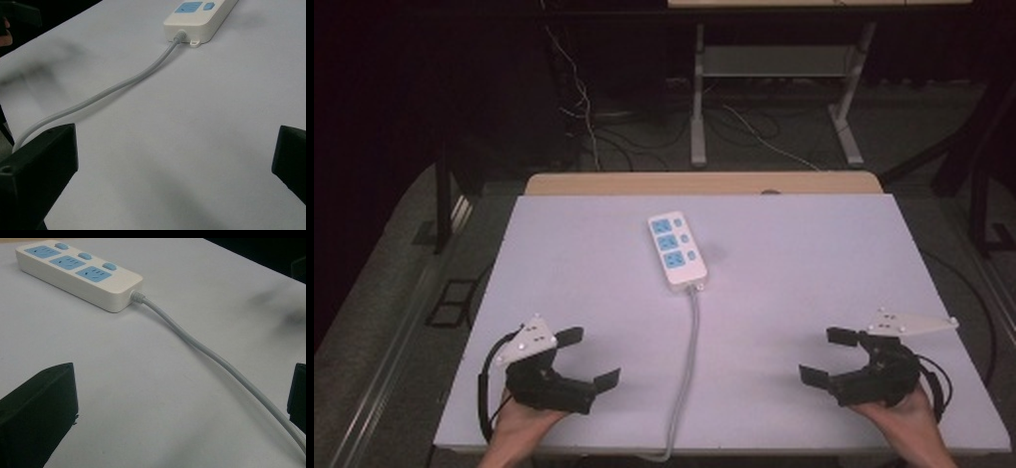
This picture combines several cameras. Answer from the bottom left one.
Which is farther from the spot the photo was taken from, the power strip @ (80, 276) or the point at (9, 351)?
The power strip @ (80, 276) is the more distant one.
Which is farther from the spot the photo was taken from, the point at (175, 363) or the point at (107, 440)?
The point at (175, 363) is the more distant one.
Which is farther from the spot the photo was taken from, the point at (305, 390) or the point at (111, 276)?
The point at (111, 276) is the more distant one.
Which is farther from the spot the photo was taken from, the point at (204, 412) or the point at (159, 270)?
The point at (159, 270) is the more distant one.
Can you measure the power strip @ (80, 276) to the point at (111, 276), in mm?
About 39 millimetres, straight-line.
